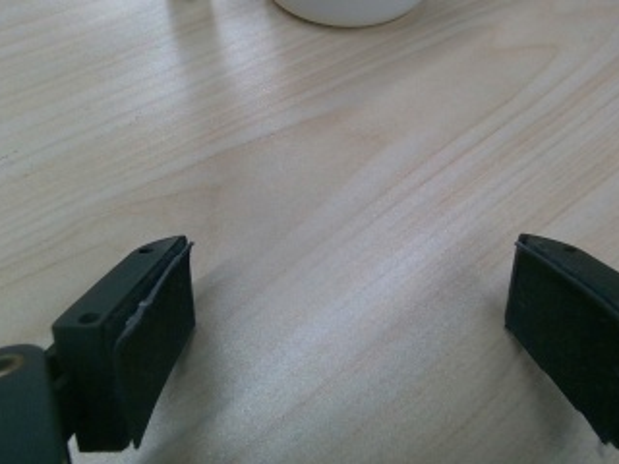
Pixel 594,18 sits deeper in the scene than pixel 78,167, by 1.4 inches.
Relative to the camera, pixel 238,111 sits at a depth of 5.4 inches.
Between pixel 134,225 and pixel 536,31, the lens is nearest to pixel 134,225.
Depth-wise, of pixel 163,420 and pixel 382,144, the nearer is pixel 163,420.
A string stretched from pixel 163,420 to pixel 382,144 would measure 3.8 inches.
